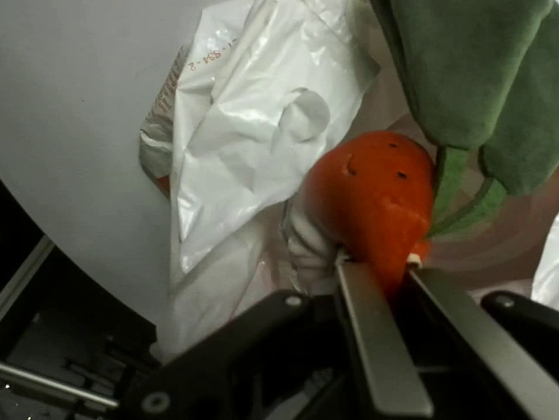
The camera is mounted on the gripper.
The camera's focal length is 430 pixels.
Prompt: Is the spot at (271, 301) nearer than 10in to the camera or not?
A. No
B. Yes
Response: B

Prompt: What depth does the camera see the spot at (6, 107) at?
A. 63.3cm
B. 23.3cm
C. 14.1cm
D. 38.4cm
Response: D

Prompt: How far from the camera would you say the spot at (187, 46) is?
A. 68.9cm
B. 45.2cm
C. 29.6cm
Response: C

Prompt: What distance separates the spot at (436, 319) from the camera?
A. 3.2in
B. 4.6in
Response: B

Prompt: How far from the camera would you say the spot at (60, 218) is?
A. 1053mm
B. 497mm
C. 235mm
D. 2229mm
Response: B

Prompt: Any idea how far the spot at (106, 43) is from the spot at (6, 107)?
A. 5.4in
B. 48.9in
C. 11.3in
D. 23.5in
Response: A

